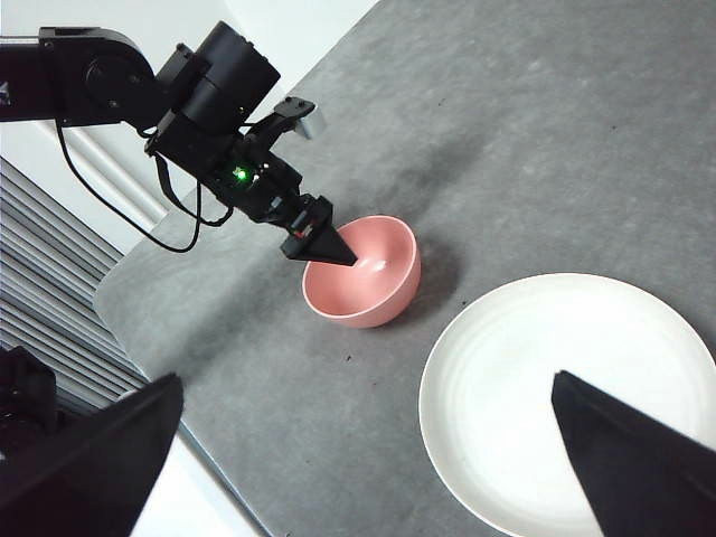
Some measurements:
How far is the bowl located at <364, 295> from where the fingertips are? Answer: 39.2 centimetres
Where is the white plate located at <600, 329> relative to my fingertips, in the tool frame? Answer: right 17.8 centimetres, down 11.3 centimetres and forward 24.0 centimetres
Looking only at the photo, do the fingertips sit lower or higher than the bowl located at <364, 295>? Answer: lower
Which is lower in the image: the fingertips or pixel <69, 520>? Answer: pixel <69, 520>
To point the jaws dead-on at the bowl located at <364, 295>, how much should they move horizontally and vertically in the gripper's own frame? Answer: left 0.3 centimetres and down 14.2 centimetres
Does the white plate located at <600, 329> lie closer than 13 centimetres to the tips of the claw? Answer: no
